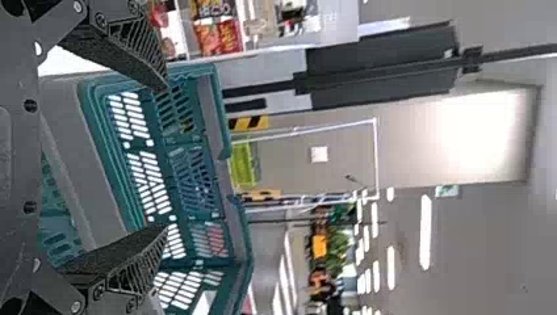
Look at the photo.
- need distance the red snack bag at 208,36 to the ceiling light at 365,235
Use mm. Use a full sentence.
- In the real scene, the red snack bag at 208,36 and the ceiling light at 365,235 are separated by 6695 millimeters, point to point.
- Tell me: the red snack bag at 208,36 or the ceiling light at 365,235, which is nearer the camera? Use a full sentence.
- Of the red snack bag at 208,36 and the ceiling light at 365,235, the shallower in depth is the red snack bag.
